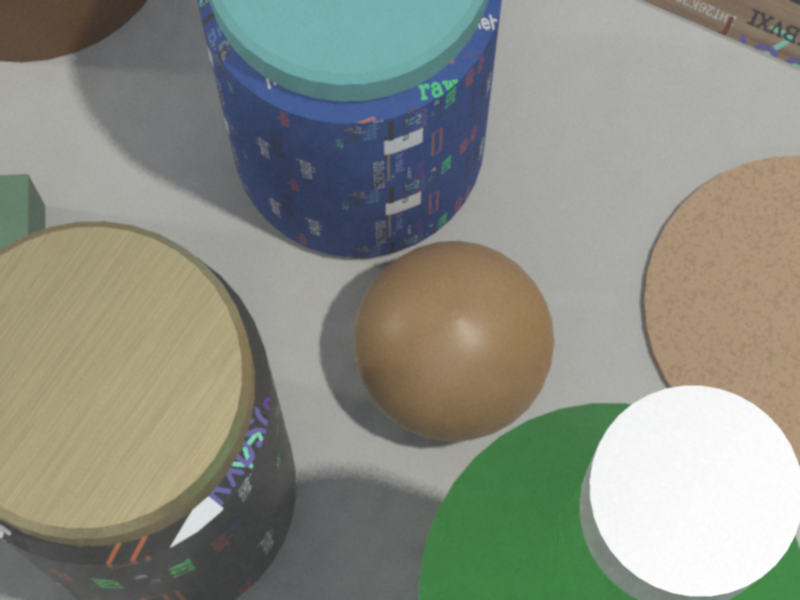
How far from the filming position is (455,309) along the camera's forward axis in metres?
0.545

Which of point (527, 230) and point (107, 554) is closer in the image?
point (107, 554)

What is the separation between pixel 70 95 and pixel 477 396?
0.168m

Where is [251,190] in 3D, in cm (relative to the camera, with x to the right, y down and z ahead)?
(-4.3, -3.2, 59.1)

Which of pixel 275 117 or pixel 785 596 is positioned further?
pixel 275 117

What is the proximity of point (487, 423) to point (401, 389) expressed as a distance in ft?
0.086

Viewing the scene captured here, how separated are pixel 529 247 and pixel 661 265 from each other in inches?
1.57

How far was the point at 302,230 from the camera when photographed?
587 mm

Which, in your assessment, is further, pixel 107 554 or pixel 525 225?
pixel 525 225

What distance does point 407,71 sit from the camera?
476 mm

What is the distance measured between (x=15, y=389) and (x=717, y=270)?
0.240m

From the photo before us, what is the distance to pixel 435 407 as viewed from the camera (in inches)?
21.68

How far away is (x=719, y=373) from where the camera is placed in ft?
1.952

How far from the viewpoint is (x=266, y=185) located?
566 millimetres

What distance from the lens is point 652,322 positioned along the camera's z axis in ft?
1.965

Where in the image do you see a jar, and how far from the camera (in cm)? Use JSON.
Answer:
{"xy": [136, 419], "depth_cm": 44.5}

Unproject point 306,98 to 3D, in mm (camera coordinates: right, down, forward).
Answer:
(-23, -49, 490)

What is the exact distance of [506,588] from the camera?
362mm
